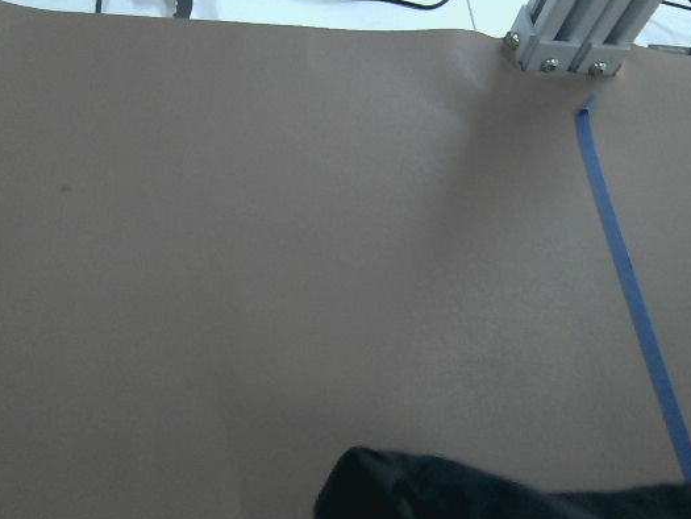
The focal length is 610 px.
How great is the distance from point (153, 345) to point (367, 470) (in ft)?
0.34

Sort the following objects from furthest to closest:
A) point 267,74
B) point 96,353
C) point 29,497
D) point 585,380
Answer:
point 267,74 > point 585,380 > point 96,353 > point 29,497

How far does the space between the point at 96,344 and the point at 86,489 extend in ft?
0.19

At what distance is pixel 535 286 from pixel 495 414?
0.07 m

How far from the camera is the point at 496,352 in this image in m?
0.28

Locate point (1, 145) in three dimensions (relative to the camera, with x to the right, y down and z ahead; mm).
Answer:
(-163, -54, 300)

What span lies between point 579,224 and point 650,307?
0.186ft

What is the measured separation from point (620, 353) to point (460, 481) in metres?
0.12

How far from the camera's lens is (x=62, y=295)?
268 mm

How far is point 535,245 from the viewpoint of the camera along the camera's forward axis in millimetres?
317

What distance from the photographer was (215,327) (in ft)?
0.89

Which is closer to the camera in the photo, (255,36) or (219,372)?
(219,372)

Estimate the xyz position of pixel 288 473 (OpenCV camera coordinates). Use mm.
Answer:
(-23, 86, 243)

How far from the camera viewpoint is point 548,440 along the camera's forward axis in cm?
26.6

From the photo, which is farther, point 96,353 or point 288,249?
point 288,249

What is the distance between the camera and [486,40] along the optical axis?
379mm

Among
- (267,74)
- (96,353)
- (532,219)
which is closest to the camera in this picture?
(96,353)

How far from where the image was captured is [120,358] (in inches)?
10.17

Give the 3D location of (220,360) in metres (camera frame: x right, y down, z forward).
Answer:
(-0.054, 0.043, 0.264)

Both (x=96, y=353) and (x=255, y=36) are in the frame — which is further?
(x=255, y=36)

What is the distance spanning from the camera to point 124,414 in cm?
24.7

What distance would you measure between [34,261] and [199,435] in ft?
0.35

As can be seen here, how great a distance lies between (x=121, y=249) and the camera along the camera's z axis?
0.28m
